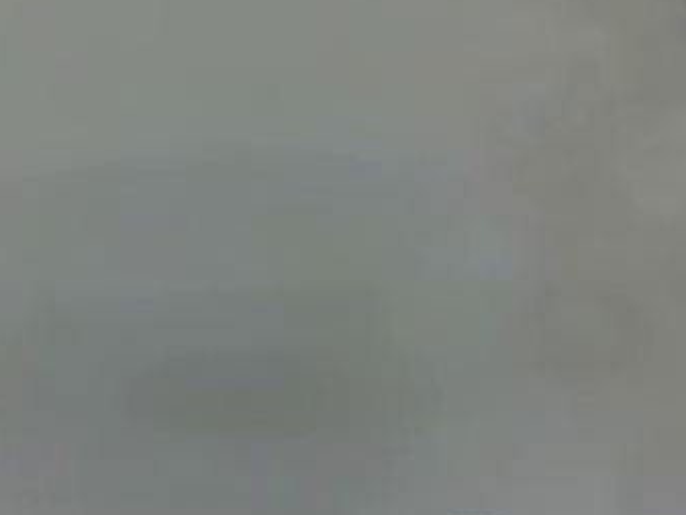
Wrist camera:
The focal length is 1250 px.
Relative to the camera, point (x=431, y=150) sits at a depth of 55.5 cm.
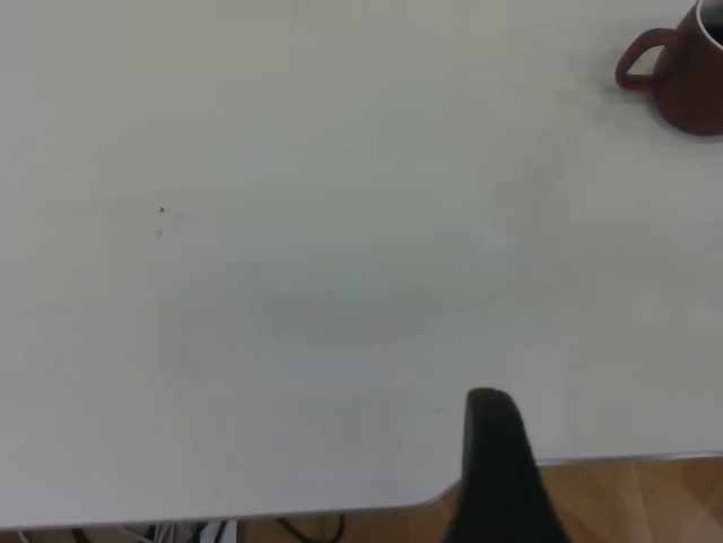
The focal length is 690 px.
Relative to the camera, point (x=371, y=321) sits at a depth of 49.8 cm.
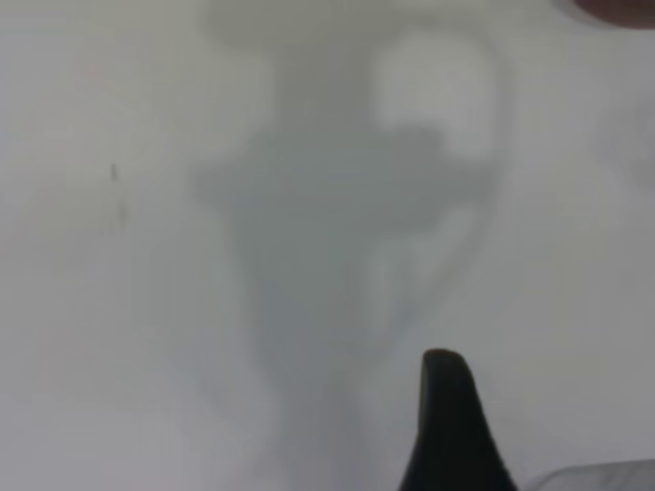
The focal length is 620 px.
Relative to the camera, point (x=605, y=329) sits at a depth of 36.0 cm.
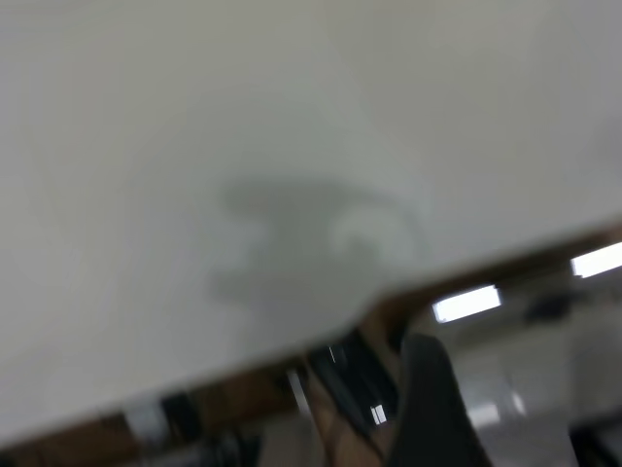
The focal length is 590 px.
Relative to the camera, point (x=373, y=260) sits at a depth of 49.6 cm.
